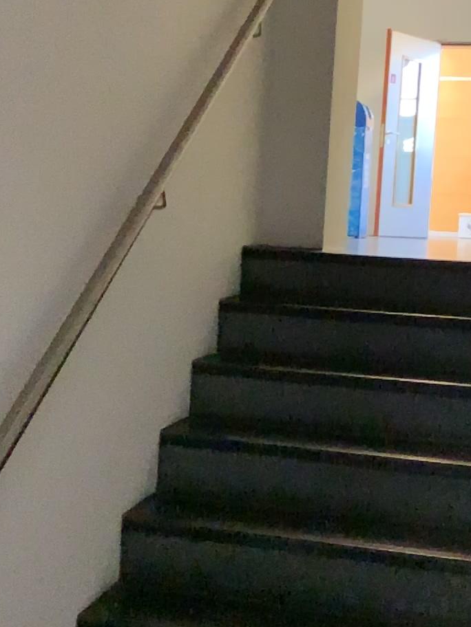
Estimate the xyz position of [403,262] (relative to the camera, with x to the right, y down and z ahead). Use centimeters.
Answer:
(58, -17, 376)

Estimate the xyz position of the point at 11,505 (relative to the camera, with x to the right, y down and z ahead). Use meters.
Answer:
(-0.43, 0.37, 2.13)

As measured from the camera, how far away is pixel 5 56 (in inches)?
77.4

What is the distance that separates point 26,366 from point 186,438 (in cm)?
104

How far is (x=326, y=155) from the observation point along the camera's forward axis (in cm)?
416

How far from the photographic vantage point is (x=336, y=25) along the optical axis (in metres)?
4.06

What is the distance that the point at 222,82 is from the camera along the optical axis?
338 cm

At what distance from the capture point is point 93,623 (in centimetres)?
257

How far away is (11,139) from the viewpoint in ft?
6.60

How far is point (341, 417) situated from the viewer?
311cm

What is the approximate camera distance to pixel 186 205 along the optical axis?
3.12 meters

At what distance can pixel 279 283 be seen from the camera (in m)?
3.64

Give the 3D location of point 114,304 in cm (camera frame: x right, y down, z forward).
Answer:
(-28, -2, 258)
